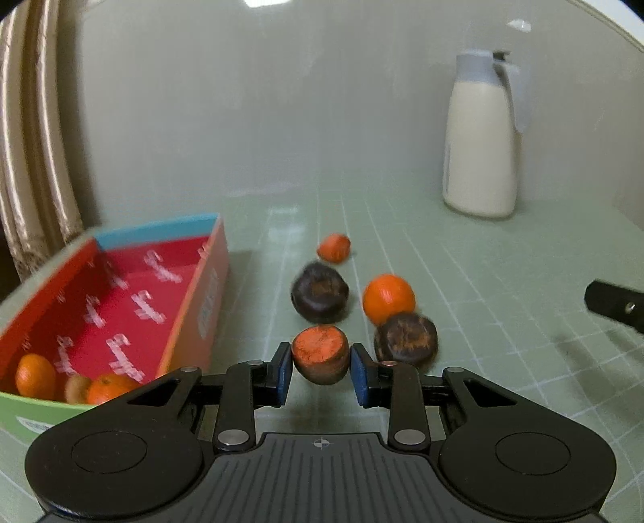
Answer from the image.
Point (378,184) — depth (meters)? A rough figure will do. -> 0.53 m
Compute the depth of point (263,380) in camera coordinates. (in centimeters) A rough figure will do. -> 10 cm
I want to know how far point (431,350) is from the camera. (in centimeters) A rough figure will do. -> 17 cm
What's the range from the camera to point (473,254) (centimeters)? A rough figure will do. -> 32 cm
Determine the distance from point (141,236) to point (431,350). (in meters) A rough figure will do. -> 0.31 m
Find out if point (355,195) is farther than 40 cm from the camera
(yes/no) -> yes
